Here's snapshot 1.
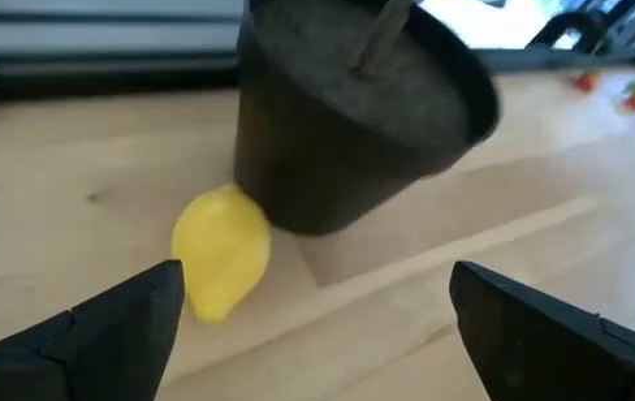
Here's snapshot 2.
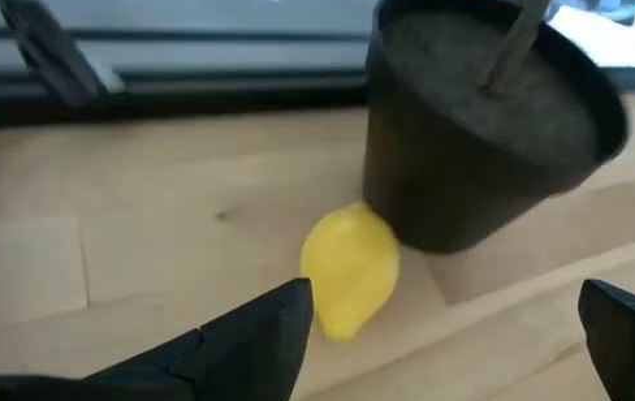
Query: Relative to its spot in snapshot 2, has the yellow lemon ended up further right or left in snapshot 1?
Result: Left.
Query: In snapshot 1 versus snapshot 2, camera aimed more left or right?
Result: Right.
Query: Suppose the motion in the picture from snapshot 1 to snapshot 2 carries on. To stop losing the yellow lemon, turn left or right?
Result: Right.
